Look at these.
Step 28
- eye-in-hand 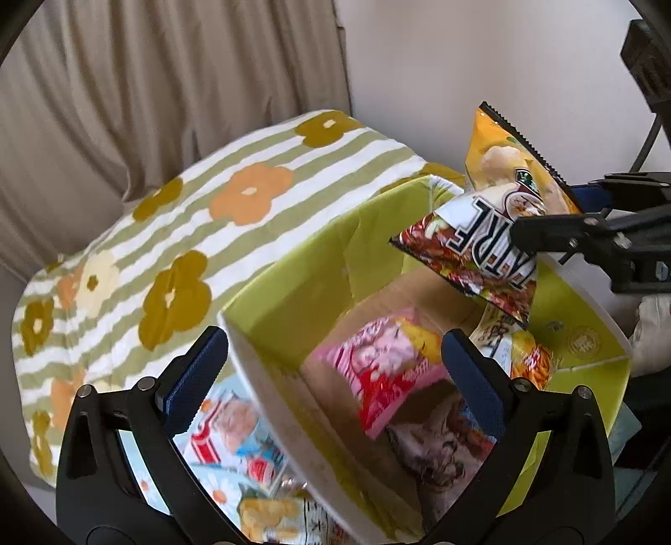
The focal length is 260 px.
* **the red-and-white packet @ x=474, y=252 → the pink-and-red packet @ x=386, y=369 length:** 12.3 centimeters
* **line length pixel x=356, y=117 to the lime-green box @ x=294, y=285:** 123.3 centimeters
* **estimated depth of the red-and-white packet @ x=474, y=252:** 12.7 centimeters
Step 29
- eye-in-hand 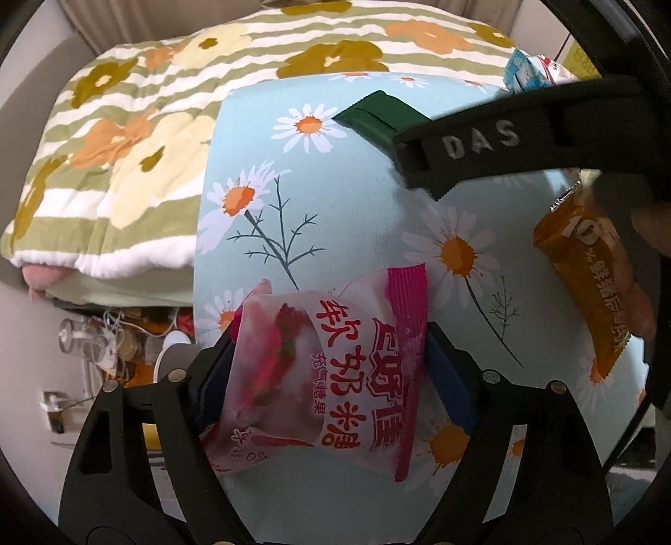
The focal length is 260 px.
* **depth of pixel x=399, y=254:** 13.3 centimeters
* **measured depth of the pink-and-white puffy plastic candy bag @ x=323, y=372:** 8.5 centimeters
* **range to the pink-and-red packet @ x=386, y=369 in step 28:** 19.7 centimeters
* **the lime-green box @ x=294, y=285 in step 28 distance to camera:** 22.0 centimeters
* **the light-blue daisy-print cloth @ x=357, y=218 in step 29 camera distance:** 14.0 centimeters
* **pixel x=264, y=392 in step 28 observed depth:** 15.9 centimeters
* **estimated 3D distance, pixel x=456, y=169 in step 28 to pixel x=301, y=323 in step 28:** 84.4 centimeters
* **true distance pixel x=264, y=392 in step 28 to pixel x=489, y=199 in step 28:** 18.4 centimeters
